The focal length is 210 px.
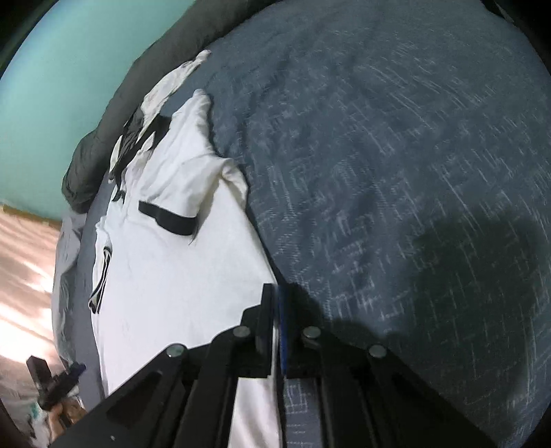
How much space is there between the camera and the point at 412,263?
0.08 meters

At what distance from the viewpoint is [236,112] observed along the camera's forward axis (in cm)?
20.2

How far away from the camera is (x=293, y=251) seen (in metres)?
0.12

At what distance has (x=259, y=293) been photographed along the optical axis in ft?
0.40

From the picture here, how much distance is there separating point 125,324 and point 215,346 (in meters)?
0.25

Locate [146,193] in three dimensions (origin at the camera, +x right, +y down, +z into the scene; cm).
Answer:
(-17.9, -5.8, 24.7)

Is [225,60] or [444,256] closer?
[444,256]

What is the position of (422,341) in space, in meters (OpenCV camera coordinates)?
(0.065, 0.047, 0.070)

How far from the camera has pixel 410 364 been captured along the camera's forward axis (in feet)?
0.23

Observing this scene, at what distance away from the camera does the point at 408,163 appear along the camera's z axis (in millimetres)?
96

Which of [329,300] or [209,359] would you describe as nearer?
[209,359]

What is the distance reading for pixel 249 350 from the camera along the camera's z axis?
0.08 meters

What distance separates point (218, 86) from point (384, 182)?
1.029 feet

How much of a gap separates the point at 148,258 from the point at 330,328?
20.7 cm

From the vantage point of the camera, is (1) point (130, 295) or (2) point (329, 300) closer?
(2) point (329, 300)

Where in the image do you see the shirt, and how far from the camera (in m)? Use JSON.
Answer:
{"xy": [179, 276], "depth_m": 0.166}

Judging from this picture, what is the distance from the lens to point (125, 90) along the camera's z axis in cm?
53.8

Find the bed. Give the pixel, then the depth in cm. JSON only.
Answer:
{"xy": [396, 172], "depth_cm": 10.0}

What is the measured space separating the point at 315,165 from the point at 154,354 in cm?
22.5
